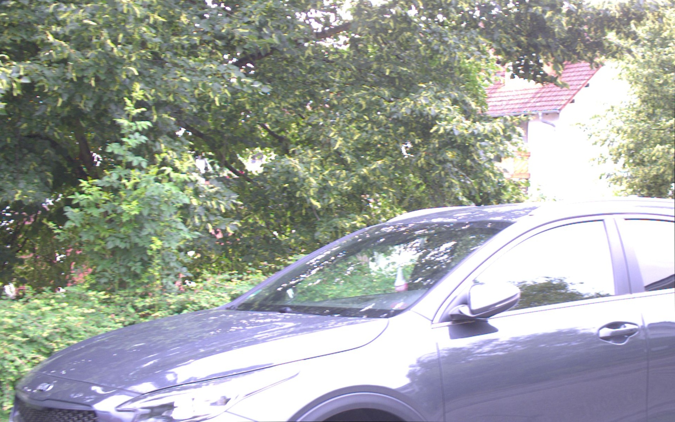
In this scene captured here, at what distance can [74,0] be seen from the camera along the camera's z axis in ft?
27.4

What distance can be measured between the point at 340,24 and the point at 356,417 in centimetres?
760

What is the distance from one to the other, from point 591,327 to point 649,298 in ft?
1.44

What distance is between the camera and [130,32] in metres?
7.91

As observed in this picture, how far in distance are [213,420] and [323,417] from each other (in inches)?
15.2

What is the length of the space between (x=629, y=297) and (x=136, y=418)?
2.31m

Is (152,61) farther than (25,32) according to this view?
Yes

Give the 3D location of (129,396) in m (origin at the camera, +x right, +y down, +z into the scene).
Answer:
(-0.74, 0.67, 4.31)

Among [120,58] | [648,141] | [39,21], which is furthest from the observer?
[648,141]

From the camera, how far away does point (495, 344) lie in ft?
15.4

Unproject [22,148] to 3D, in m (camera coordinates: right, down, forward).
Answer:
(-2.27, -0.42, 8.77)

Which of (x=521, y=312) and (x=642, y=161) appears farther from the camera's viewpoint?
(x=642, y=161)

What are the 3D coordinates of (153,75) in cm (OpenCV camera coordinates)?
(-127, -92, 843)

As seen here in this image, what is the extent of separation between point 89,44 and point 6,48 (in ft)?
2.01

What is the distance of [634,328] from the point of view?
515cm

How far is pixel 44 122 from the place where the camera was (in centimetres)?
869

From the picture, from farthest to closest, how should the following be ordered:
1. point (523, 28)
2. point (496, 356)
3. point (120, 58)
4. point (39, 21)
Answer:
point (523, 28)
point (39, 21)
point (120, 58)
point (496, 356)

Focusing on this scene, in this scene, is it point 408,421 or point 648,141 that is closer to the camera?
point 408,421

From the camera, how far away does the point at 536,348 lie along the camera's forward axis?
4.81m

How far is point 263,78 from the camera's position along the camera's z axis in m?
9.74

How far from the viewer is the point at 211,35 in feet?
30.4

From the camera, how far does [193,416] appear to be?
424cm

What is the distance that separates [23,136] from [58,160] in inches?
44.6
